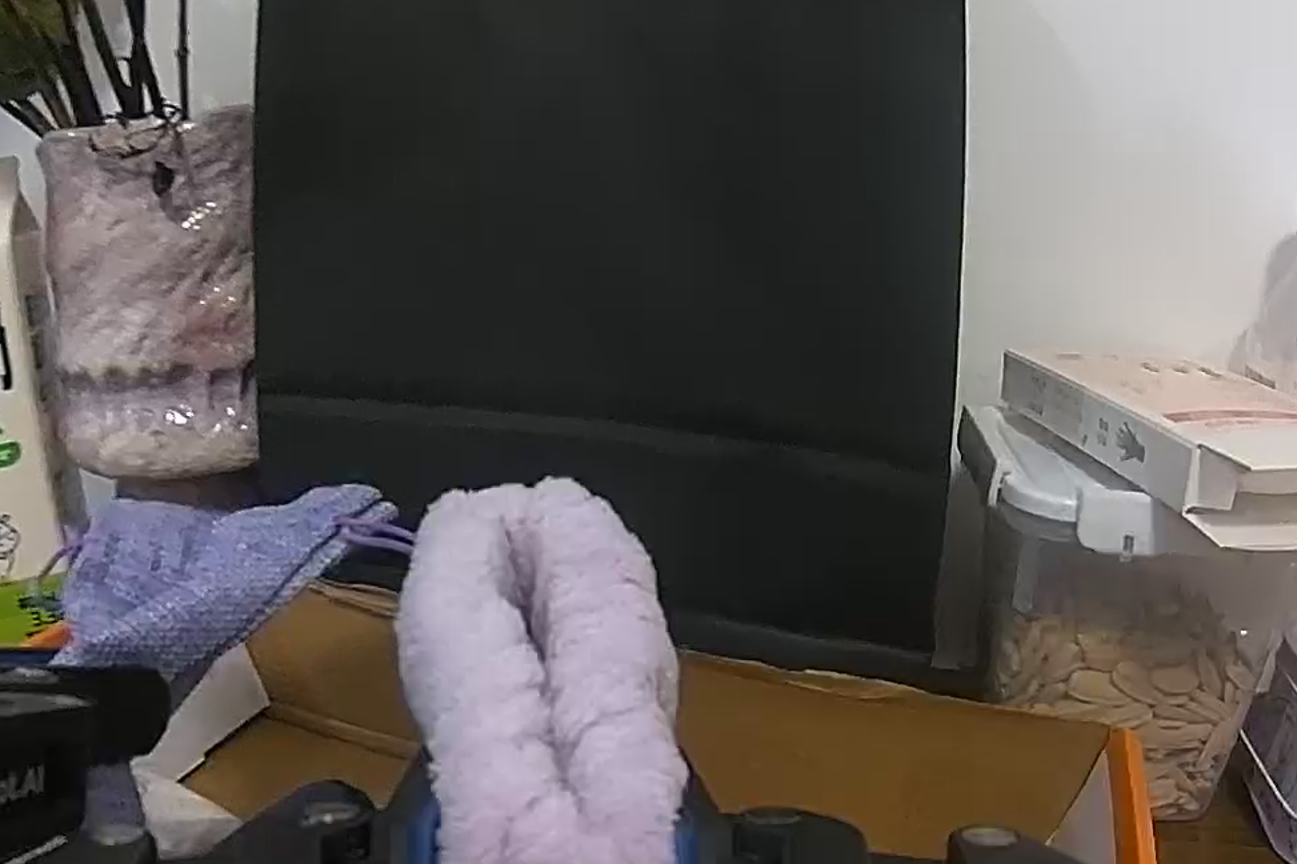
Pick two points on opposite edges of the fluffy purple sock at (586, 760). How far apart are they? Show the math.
Actual span ≈ 3.1 cm
Edge pixels: (431, 775), (680, 752)
Span in pixels = sqrt((680 - 431)^2 + (775 - 752)^2) = 250 px
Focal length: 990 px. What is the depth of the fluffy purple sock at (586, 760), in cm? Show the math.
Depth = focal length * actual span / span in pixels = 990 * 3.1 / 250 = 12.3 cm
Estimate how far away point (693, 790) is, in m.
0.117
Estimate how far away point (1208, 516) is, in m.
0.229
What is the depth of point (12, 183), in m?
0.369
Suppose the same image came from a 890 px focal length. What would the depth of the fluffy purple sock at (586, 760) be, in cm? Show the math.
Depth = focal length * actual span / span in pixels = 890 * 3.1 / 250 = 11.0 cm
